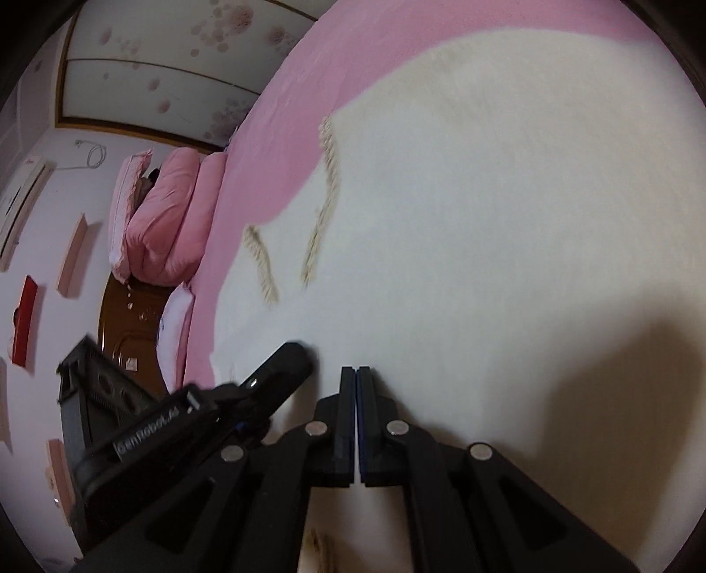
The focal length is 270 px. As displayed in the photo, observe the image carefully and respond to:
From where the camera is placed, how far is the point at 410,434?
7.6cm

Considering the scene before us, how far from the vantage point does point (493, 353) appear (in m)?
0.085

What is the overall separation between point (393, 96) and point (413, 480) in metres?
0.204

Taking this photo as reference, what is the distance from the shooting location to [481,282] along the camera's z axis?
0.093 metres

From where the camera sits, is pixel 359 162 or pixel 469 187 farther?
pixel 359 162

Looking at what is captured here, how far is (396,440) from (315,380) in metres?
0.097

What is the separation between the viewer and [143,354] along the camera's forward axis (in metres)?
1.075

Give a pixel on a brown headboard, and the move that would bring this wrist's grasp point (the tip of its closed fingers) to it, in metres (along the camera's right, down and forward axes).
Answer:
[128,335], offset (-1.182, 0.124, 0.919)

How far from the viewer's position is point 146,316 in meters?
1.148

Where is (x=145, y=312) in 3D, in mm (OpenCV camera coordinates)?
(-1128, 43, 1150)

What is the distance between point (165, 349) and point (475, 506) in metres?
1.153

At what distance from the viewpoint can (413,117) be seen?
0.128 metres

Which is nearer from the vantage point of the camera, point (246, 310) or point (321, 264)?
point (321, 264)

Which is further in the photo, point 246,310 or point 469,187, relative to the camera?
point 246,310

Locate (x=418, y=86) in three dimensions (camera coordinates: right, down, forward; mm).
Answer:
(40, -136, 126)

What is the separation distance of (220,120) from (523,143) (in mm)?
2396

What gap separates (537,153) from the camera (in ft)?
0.245

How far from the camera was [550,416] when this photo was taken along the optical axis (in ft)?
0.213
